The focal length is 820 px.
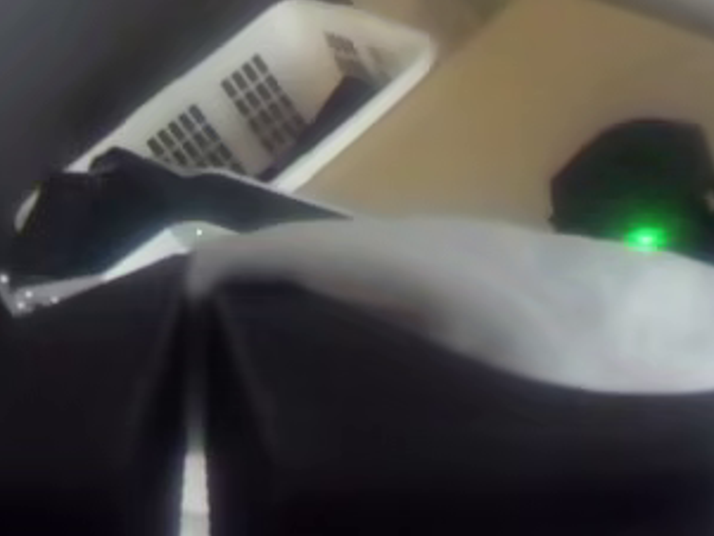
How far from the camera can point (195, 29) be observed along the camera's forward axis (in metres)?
1.757

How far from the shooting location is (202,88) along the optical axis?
4.011ft

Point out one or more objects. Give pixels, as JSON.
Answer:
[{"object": "shirt", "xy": [606, 335]}]

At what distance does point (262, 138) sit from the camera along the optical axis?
129.5 centimetres

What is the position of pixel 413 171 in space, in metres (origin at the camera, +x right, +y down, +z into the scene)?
(0.060, -0.099, 0.852)

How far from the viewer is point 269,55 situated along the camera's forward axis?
1235 mm

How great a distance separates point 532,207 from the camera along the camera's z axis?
0.757 m

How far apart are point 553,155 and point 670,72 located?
0.155 meters

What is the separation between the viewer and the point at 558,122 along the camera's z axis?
809 mm

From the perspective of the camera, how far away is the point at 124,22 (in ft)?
5.427

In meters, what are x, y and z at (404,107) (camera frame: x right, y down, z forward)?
(0.056, -0.182, 0.927)

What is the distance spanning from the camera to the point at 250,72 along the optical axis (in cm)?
123.8
